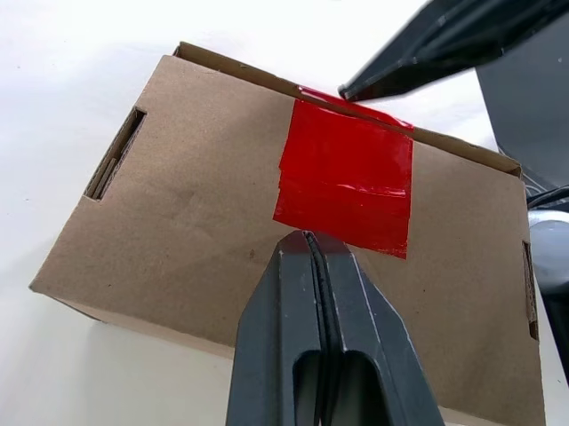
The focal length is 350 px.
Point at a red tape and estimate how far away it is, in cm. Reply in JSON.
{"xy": [344, 185], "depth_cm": 11.7}
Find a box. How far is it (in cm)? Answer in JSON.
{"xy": [163, 248], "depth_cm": 9.3}
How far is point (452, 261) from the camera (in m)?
0.112
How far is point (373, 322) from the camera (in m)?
0.061
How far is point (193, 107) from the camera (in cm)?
11.5
